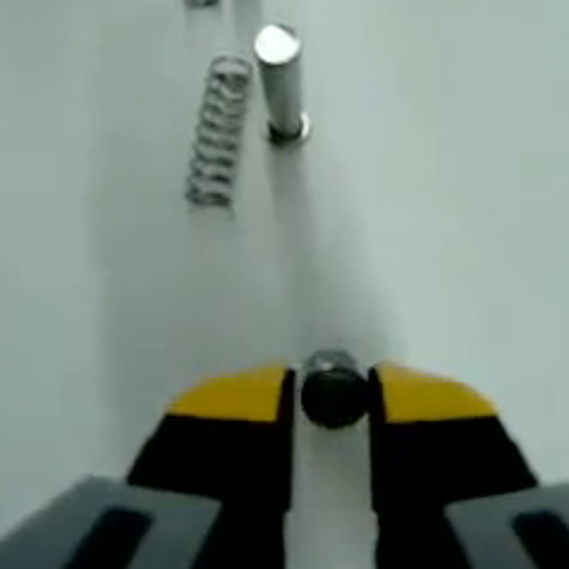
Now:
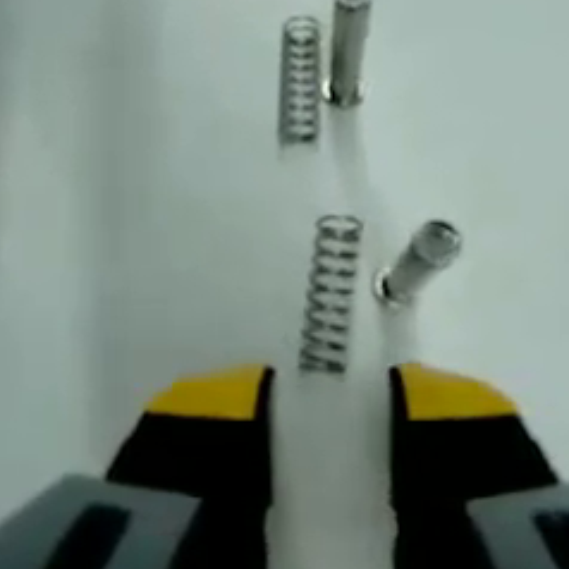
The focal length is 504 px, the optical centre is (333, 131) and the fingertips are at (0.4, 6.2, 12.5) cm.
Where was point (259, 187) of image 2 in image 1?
[175, 64]
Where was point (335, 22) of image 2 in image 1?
out of view
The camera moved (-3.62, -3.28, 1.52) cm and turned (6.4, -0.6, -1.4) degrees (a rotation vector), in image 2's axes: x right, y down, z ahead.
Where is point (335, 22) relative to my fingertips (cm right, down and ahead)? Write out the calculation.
In image 1: out of view, so can't triangulate
Depth ≈ 15.7 cm
Right of the camera = (x - centre x) * depth / focal length = (335 - 333) * 15.7 / 504 = 0.1 cm
Down from the camera = (y - centre y) * depth / focal length = (22 - 131) * 15.7 / 504 = -3.4 cm
Offset = (right, down, depth) - fingertips = (0.1, -3.4, 15.7) - (0.4, 6.2, 12.5) = (-0.3, -9.6, 3.2) cm
Would the fingertips close on that exact spot? no
